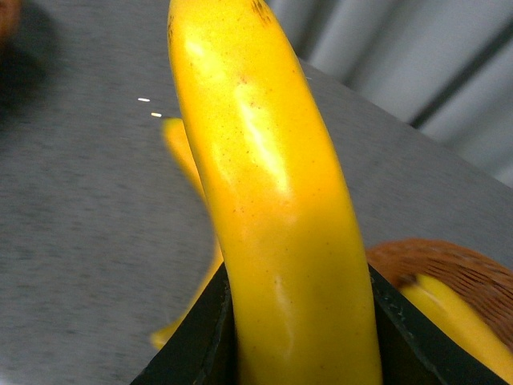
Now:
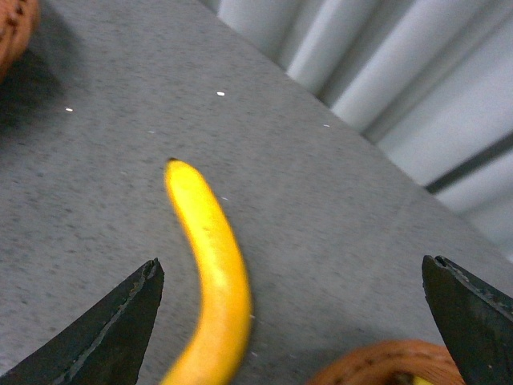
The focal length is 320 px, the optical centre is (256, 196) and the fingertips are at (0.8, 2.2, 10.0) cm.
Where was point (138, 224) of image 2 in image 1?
[146, 181]
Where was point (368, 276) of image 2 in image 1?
[367, 204]
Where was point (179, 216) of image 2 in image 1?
[183, 169]
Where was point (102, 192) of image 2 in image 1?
[107, 156]
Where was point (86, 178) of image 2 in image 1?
[91, 145]
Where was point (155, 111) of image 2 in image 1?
[143, 81]
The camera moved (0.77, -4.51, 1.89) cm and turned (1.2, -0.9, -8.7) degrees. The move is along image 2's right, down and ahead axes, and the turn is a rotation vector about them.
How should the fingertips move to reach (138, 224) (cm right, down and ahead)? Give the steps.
In image 1: (146, 181)
Lens distortion: small
With the camera's turn undone = (146, 181) rotated by (-1.2, 0.9, 8.7) degrees = (155, 172)
Parallax in y = 172 − 224 = -52 px
Pixels from centre = 172 − 196 = -24 px
Depth = (focal length × move down − pixels from centre × move ahead) / parallax = (320 × (-4.51) − (-24) × 1.89) / (-52) = (-1443.2 − (-45.36)) / (-52) = -1397.84 / (-52) = 26.9 cm
Right of the camera = (x − centre x) × depth / focal length = (138 − 256) × 26.9 / 320 = -9.9 cm
Down from the camera = (y − centre y) × depth / focal length = (224 − 196) × 26.9 / 320 = 2.4 cm
From the fingertips = (right, down, depth) − fingertips = (-9.9, 2.4, 26.9) − (0.8, 2.2, 10.0) = (-10.7, 0.2, 16.9) cm
If I closed now, would that point be between the fingertips? no
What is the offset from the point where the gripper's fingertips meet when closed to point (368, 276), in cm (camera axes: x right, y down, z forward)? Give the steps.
In image 1: (367, 204)
Lens distortion: small
With the camera's turn undone = (367, 204) rotated by (-1.2, 0.9, 8.7) degrees = (370, 228)
Parallax in y = 228 − 276 = -48 px
Pixels from centre = 228 − 196 = 32 px
Depth = (focal length × move down − pixels from centre × move ahead) / parallax = (320 × (-4.51) − 32 × 1.89) / (-48) = (-1443.2 − 60.48) / (-48) = -1503.68 / (-48) = 31.3 cm
Right of the camera = (x − centre x) × depth / focal length = (368 − 256) × 31.3 / 320 = 11.0 cm
Down from the camera = (y − centre y) × depth / focal length = (276 − 196) × 31.3 / 320 = 7.8 cm
From the fingertips = (right, down, depth) − fingertips = (11.0, 7.8, 31.3) − (0.8, 2.2, 10.0) = (10.2, 5.6, 21.3) cm
If I closed now, would that point be between the fingertips? no
